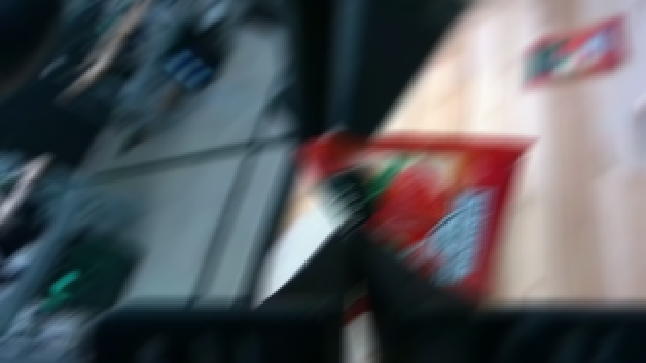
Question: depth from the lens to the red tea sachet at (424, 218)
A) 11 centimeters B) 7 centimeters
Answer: A

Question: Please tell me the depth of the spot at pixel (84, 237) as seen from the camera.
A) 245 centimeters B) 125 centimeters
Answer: A

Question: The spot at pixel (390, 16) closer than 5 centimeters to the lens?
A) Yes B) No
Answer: B

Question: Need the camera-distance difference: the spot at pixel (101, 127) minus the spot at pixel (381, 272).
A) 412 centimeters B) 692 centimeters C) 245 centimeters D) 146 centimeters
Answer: A

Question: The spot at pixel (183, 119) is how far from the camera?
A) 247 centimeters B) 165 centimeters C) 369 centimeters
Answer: C

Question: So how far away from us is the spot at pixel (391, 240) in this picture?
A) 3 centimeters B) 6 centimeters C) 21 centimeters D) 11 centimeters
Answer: D

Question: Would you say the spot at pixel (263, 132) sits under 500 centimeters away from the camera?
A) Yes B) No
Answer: A

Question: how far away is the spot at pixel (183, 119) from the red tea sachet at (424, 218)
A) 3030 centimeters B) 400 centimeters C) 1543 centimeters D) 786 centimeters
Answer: B

